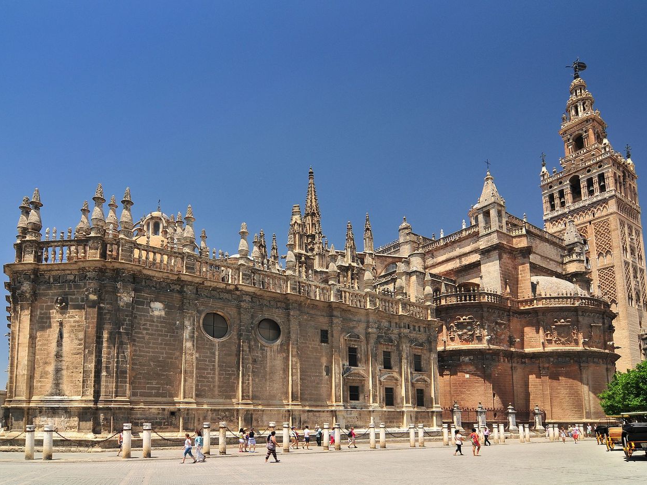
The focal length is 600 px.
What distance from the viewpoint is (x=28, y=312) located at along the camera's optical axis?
79.6 feet

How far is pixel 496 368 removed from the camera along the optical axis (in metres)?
41.9

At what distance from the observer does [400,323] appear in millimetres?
35734

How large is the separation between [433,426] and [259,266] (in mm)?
15173

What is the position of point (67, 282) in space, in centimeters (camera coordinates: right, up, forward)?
(-1057, -167, 2467)

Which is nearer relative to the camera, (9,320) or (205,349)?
(205,349)

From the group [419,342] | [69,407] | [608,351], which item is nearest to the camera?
[69,407]

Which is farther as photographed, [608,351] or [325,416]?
[608,351]

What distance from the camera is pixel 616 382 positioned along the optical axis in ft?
131

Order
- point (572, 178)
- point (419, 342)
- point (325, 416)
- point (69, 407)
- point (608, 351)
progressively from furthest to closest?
1. point (572, 178)
2. point (608, 351)
3. point (419, 342)
4. point (325, 416)
5. point (69, 407)

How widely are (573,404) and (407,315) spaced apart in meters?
16.0

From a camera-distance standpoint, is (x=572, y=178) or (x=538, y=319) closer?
(x=538, y=319)

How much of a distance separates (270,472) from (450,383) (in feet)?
91.9

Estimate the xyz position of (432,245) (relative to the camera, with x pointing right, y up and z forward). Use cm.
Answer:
(954, -30, 5231)

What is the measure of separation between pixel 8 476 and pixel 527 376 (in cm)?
3748

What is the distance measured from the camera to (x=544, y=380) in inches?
1718

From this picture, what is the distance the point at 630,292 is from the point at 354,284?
1394 inches

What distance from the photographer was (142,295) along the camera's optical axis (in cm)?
2543

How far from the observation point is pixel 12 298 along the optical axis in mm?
25064

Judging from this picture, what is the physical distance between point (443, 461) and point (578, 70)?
6387cm

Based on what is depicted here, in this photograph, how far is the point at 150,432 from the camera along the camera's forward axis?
21447mm

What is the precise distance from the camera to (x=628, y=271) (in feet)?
201

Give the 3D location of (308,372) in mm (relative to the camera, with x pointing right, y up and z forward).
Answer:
(-758, -6619, 30575)
